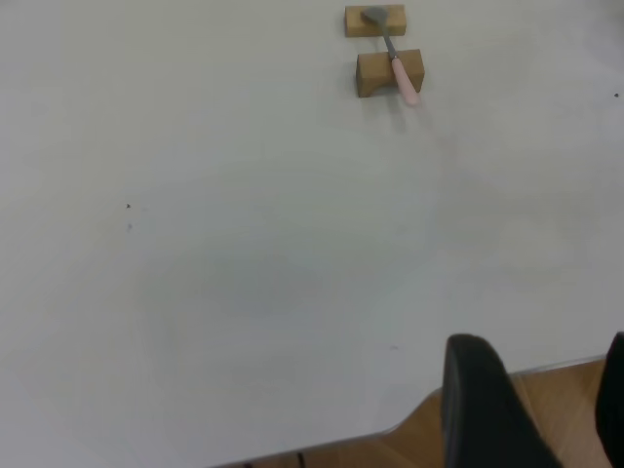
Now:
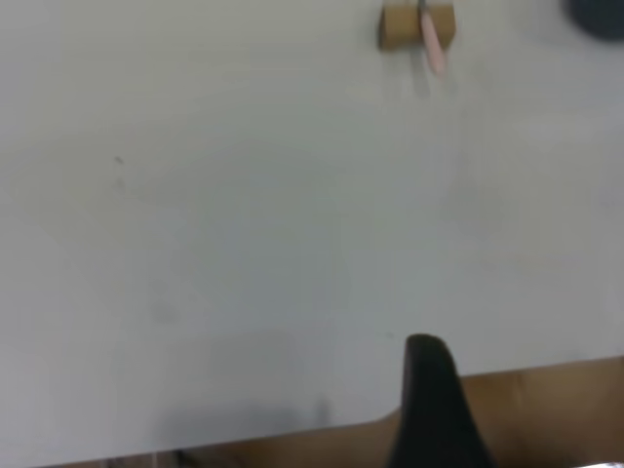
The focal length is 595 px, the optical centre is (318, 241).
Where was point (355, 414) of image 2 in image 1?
[367, 429]
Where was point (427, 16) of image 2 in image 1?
[397, 59]
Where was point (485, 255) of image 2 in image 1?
[477, 266]
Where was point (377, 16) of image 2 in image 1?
[353, 68]
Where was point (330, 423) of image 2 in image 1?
[342, 440]
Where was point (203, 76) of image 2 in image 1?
[199, 133]
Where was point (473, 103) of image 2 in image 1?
[449, 134]
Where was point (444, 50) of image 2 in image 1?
[416, 88]
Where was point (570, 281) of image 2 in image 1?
[564, 283]
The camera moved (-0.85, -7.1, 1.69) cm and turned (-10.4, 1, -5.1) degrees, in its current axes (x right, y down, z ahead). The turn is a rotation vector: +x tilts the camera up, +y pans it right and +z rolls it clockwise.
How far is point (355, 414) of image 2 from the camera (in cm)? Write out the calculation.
Same point in image 1: (367, 429)
Lens distortion: small
Without the rotation = (367, 429) rotated by (10.4, -1, 5.1) degrees = (343, 318)
Shift in y = 318 - 414 = -96 px
Pixels from centre = 318 - 241 = 77 px
Depth = (focal length * move down - pixels from centre * move ahead) / shift = (595 * (-7.1) - 77 * 1.69) / (-96) = (-4224.5 - 130.13) / (-96) = -4354.63 / (-96) = 45.4 cm
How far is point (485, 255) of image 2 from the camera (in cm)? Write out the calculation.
Same point in image 1: (477, 266)
Lens distortion: small
Without the rotation = (477, 266) rotated by (10.4, -1, 5.1) degrees = (469, 171)
Shift in y = 171 - 255 = -84 px
Pixels from centre = 171 - 241 = -70 px
Depth = (focal length * move down - pixels from centre * move ahead) / shift = (595 * (-7.1) - (-70) * 1.69) / (-84) = (-4224.5 - (-118.3)) / (-84) = -4106.2 / (-84) = 48.9 cm
